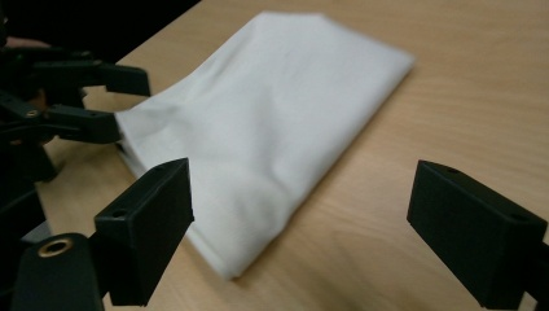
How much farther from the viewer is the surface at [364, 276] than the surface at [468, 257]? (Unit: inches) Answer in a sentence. The surface at [364, 276] is farther by 2.2 inches.
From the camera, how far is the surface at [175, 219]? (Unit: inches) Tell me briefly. About 3.3 inches from the camera.
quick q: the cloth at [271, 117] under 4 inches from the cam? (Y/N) N
